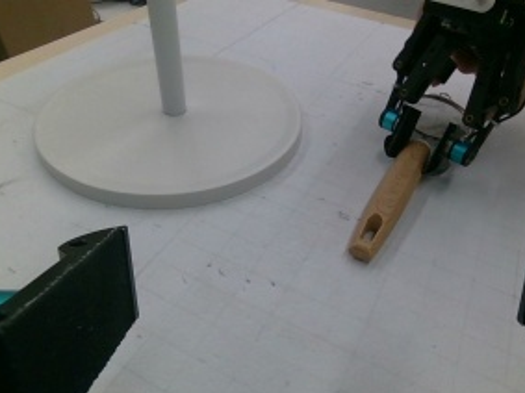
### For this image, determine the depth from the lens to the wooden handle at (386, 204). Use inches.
Depth: 10.3 inches.

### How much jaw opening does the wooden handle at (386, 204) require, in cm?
It measures about 2.1 centimetres.

